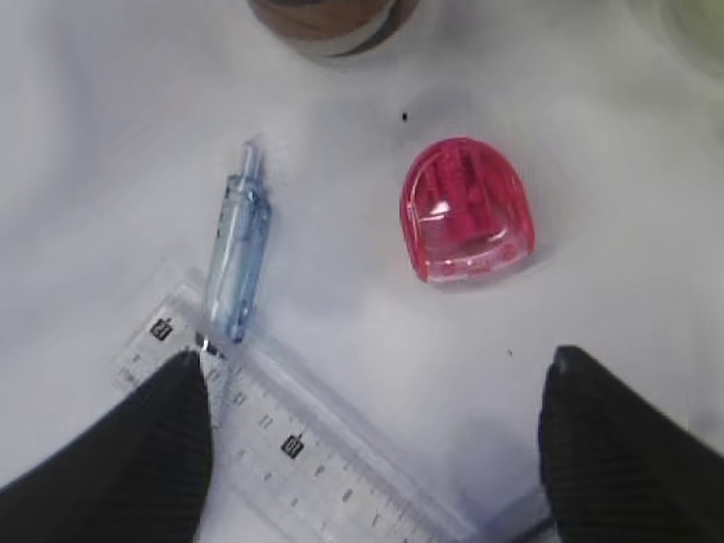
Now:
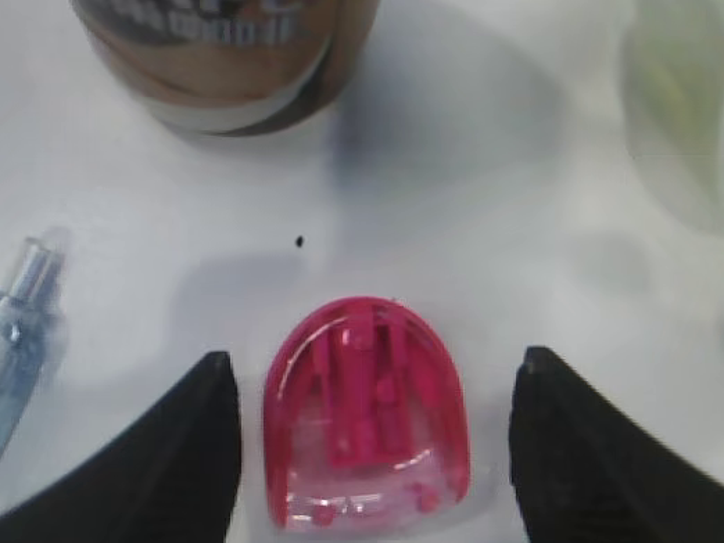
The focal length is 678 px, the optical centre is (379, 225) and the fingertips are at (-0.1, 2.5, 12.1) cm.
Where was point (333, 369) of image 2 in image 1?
[439, 186]
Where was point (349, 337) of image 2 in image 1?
[446, 165]
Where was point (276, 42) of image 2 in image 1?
out of view
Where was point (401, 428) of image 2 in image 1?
[488, 215]
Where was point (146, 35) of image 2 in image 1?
[299, 0]
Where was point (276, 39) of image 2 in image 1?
out of view
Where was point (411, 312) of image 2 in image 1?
[482, 143]
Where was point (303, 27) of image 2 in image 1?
out of view
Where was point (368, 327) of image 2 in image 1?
[456, 158]
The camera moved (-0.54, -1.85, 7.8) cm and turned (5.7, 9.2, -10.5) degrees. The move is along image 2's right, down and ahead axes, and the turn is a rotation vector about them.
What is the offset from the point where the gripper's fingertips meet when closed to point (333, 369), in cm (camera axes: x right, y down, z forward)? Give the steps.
Match in image 1: (439, 186)
Lens distortion: small
Without the rotation = (439, 186) rotated by (-5.7, -9.2, 10.5) degrees = (330, 255)
Parallax in y = 255 - 369 = -114 px
Pixels from centre = 255 - 225 = 30 px
Depth = (focal length · move down - pixels from centre · move ahead) / parallax = (678 · (-1.85) - 30 · 7.8) / (-114) = (-1254.3 - 234) / (-114) = -1488.3 / (-114) = 13.1 cm
Right of the camera = (x - centre x) · depth / focal length = (333 - 379) · 13.1 / 678 = -0.9 cm
Down from the camera = (y - centre y) · depth / focal length = (369 - 225) · 13.1 / 678 = 2.8 cm
Offset = (right, down, depth) - fingertips = (-0.9, 2.8, 13.1) - (-0.1, 2.5, 12.1) = (-0.8, 0.3, 1.0) cm
Between the fingers? maybe
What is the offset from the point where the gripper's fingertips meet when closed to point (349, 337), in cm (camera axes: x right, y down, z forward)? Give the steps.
Match in image 1: (446, 165)
Lens distortion: small
Without the rotation = (446, 165) rotated by (-5.7, -9.2, 10.5) degrees = (341, 236)
Parallax in y = 236 - 337 = -101 px
Pixels from centre = 236 - 225 = 11 px
Depth = (focal length · move down - pixels from centre · move ahead) / parallax = (678 · (-1.85) - 11 · 7.8) / (-101) = (-1254.3 - 85.8) / (-101) = -1340.1 / (-101) = 13.3 cm
Right of the camera = (x - centre x) · depth / focal length = (349 - 379) · 13.3 / 678 = -0.6 cm
Down from the camera = (y - centre y) · depth / focal length = (337 - 225) · 13.3 / 678 = 2.2 cm
Offset = (right, down, depth) - fingertips = (-0.6, 2.2, 13.3) - (-0.1, 2.5, 12.1) = (-0.5, -0.3, 1.2) cm
Between the fingers? maybe
